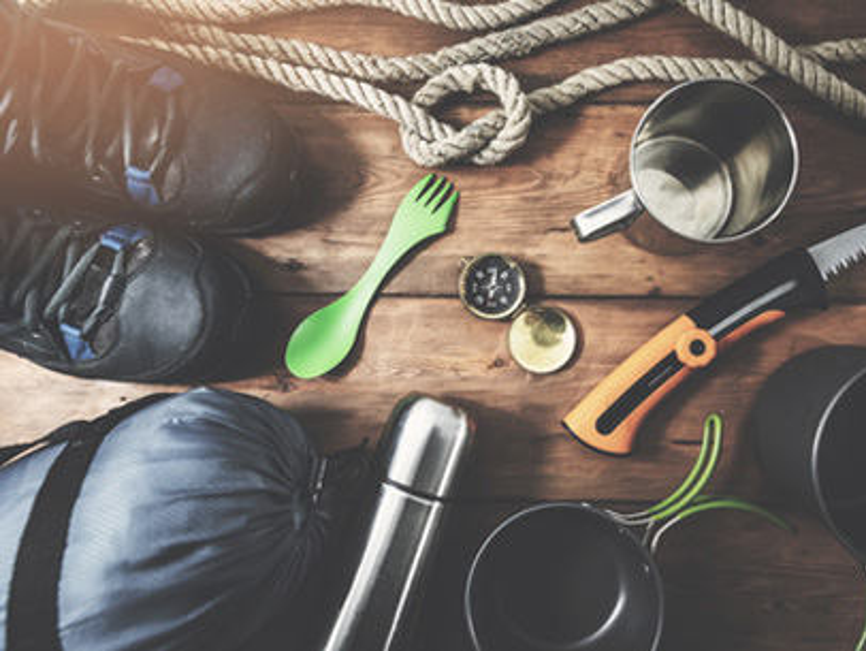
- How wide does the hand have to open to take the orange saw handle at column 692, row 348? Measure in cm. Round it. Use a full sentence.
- Edge to edge, the orange saw handle at column 692, row 348 spans 4 centimeters.
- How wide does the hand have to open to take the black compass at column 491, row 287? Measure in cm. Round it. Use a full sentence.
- Edge to edge, the black compass at column 491, row 287 spans 5 centimeters.
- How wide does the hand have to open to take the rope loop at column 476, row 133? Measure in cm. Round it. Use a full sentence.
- Edge to edge, the rope loop at column 476, row 133 spans 9 centimeters.
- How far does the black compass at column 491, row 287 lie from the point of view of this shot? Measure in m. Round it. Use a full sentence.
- Measured from the camera, the black compass at column 491, row 287 is 0.51 meters away.
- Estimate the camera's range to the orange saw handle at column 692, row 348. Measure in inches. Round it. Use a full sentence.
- From the lens, the orange saw handle at column 692, row 348 is about 18 inches away.
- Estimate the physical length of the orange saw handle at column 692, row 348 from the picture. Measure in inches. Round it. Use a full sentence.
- The real-world length of the orange saw handle at column 692, row 348 comes to approximately 8 inches.
